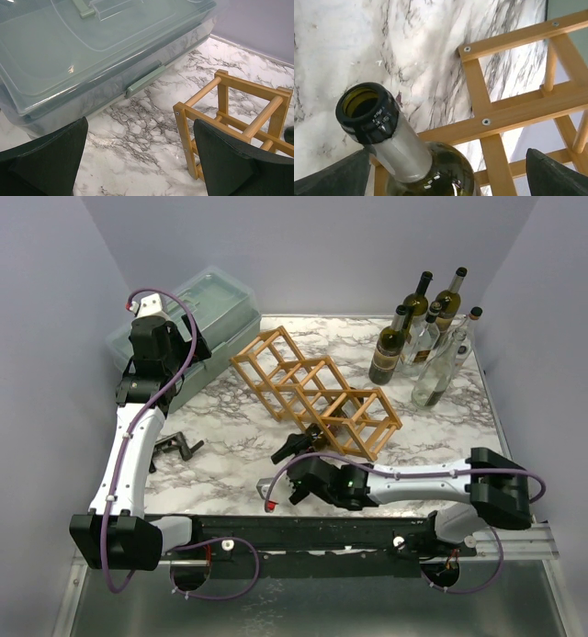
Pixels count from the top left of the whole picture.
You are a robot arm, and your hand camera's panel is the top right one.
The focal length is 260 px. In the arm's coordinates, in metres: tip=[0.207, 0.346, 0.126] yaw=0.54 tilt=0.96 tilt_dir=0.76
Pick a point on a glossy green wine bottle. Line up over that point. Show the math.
Glossy green wine bottle: at (430, 192)
Spot straight below the gripper: (419, 139)
Error right in the image ≈ -0.004 m
Error up in the image ≈ -0.042 m
Image right, in the arm's axes = (cos(yaw), sin(yaw)) = (cos(0.54), sin(0.54)) = (0.858, 0.514)
Image up, in the arm's axes = (-sin(yaw), cos(yaw)) = (-0.514, 0.858)
Move = error right · image right + error up · image up = -0.004 · (0.858, 0.514) + (-0.042) · (-0.514, 0.858) = (0.018, -0.038) m
New position = tip + move = (0.207, 0.346) + (0.018, -0.038) = (0.225, 0.308) m
Length of the move = √(0.018² + (-0.038)²) = 0.042 m
Lined up to begin with (within 0.02 m)? 0.042 ≥ 0.02, so no
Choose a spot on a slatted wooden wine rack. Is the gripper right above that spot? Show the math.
Slatted wooden wine rack: at (562, 98)
Spot straight below the gripper: (419, 139)
Error right in the image ≈ 0.133 m
Error up in the image ≈ -0.027 m, ignoring height (the point only appears above the landing spot because of the viewpoint)
Image right, in the arm's axes = (cos(yaw), sin(yaw)) = (cos(0.54), sin(0.54)) = (0.858, 0.514)
Image up, in the arm's axes = (-sin(yaw), cos(yaw)) = (-0.514, 0.858)
Move = error right · image right + error up · image up = 0.133 · (0.858, 0.514) + (-0.027) · (-0.514, 0.858) = (0.128, 0.045) m
New position = tip + move = (0.207, 0.346) + (0.128, 0.045) = (0.335, 0.391) m
Length of the move = √(0.128² + 0.045²) = 0.136 m
Lined up (within 0.02 m)? 0.136 ≥ 0.02, so no
